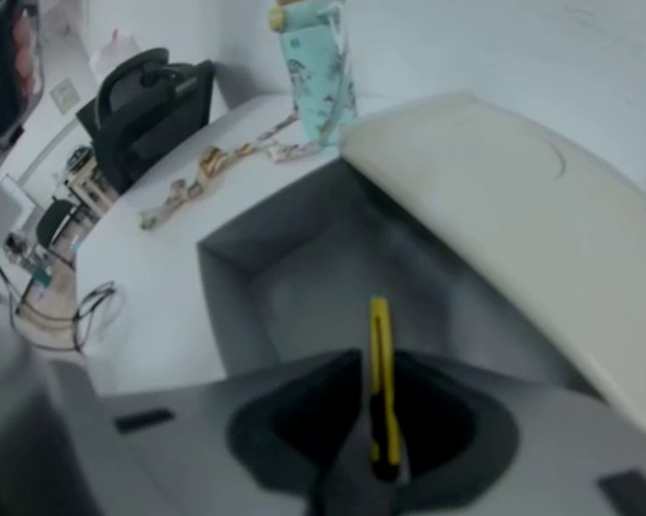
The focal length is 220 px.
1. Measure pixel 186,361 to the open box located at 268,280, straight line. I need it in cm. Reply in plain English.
Roughly 9.3 cm in a straight line.
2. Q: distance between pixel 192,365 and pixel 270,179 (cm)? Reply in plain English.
20.9 cm or so.
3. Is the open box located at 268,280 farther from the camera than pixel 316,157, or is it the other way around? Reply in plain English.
Pixel 316,157, I'd say.
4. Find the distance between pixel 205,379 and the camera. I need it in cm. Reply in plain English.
14.4 cm or so.
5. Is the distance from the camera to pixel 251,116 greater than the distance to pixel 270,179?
yes
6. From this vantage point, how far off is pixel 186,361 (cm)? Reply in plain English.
The camera is 15.7 cm from pixel 186,361.
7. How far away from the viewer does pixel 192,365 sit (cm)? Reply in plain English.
The depth is 15.4 cm.
